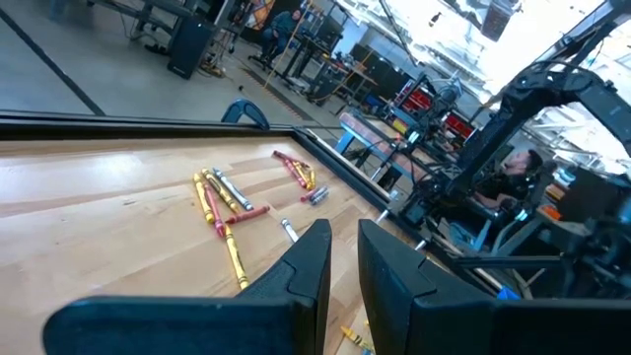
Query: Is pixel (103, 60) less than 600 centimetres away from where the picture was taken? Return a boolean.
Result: true
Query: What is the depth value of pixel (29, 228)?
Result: Looks like 24.6 centimetres.
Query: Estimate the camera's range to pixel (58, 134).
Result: Maybe 33.9 centimetres.
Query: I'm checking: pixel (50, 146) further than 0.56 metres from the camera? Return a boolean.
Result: false
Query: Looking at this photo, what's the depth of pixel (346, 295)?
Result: The depth is 41.7 centimetres.
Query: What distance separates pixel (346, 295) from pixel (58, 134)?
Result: roughly 38.2 centimetres
